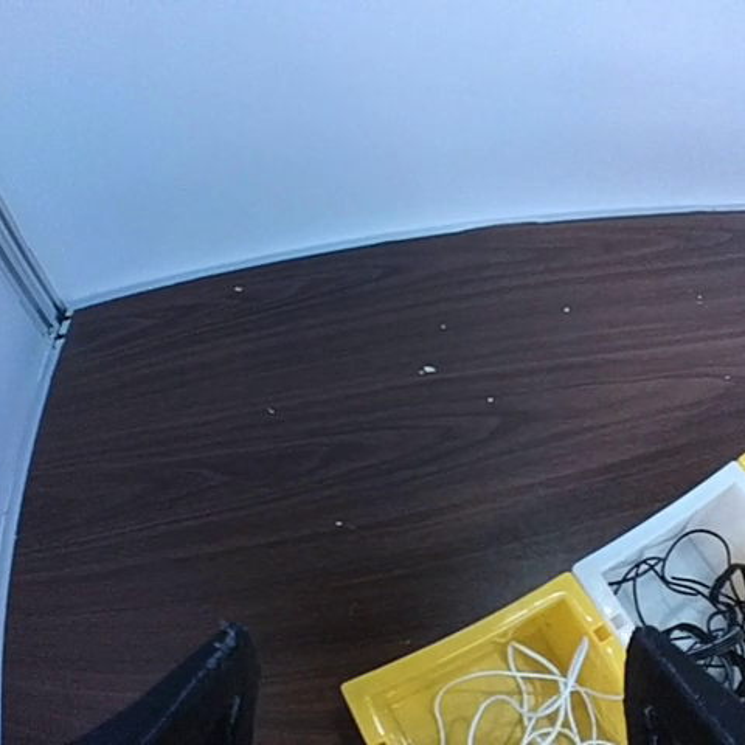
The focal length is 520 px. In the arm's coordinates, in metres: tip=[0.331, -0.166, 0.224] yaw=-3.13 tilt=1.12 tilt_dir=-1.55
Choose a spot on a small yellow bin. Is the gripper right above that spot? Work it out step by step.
Small yellow bin: at (565, 613)
Spot straight below the gripper: (446, 720)
Gap right in the picture ≈ 0.057 m
Gap up in the picture ≈ 0.044 m
Picture right, in the arm's axes = (cos(yaw), sin(yaw)) = (cos(-3.13), sin(-3.13)) = (-1.000, -0.012)
Picture up, in the arm's axes = (-sin(yaw), cos(yaw)) = (0.012, -1.000)
Move = gap right × picture right + gap up × picture up = 0.057 × (-1.000, -0.012) + 0.044 × (0.012, -1.000) = (-0.056, -0.045) m
New position = tip + move = (0.331, -0.166) + (-0.056, -0.045) = (0.275, -0.211) m
Distance to move = √((-0.056)² + (-0.045)²) = 0.072 m
Lined up (within 0.02 m)? 0.072 ≥ 0.02, so no
